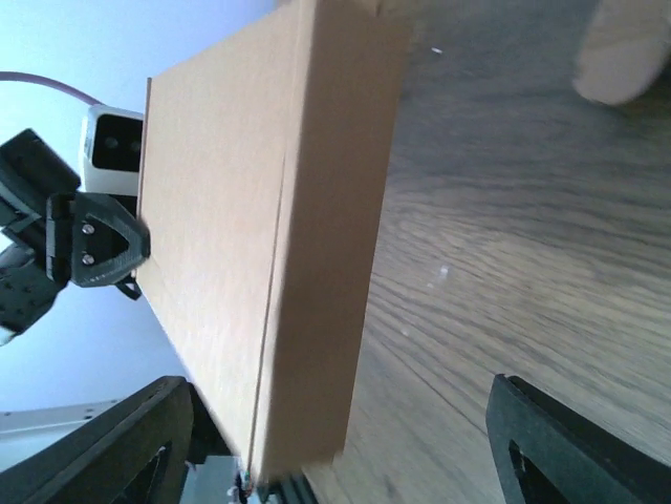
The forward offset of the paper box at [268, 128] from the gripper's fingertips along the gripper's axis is 4 cm.
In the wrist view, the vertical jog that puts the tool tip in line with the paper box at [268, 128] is 5 cm up.
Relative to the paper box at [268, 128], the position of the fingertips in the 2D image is lower.
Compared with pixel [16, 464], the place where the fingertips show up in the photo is higher.
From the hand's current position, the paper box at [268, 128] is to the left.
